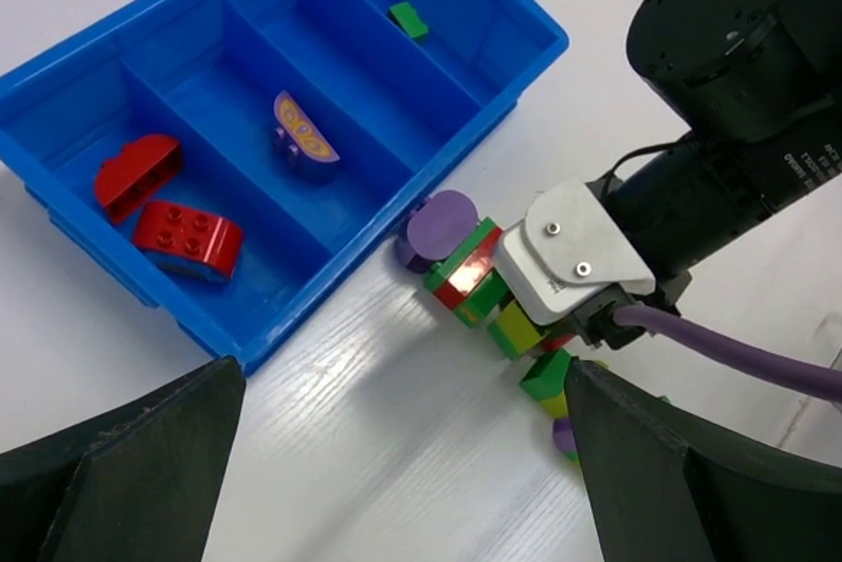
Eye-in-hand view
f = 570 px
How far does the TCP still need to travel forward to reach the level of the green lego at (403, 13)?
It's 38.3 cm.

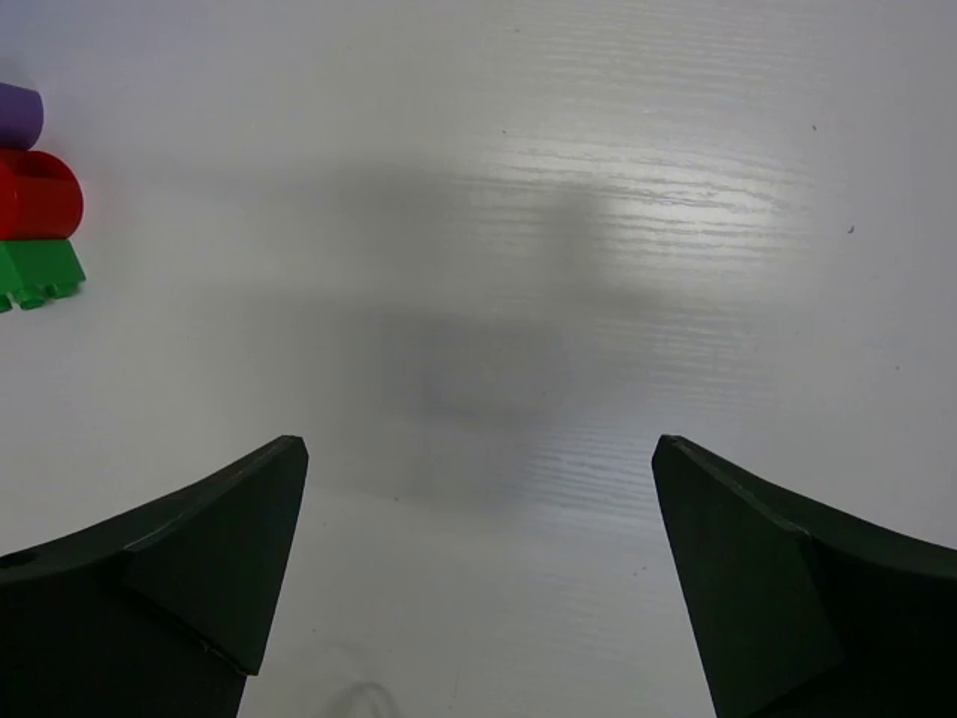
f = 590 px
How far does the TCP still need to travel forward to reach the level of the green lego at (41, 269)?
It's 10.6 cm.

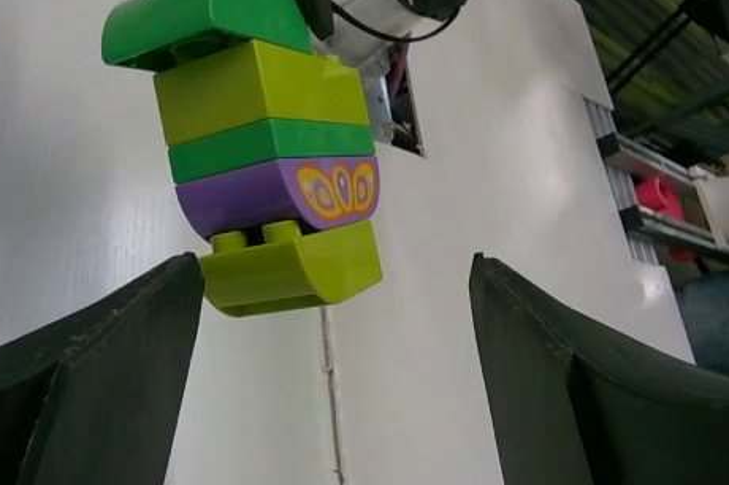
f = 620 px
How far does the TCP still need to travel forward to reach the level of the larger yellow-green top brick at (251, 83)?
It's 3.1 cm.

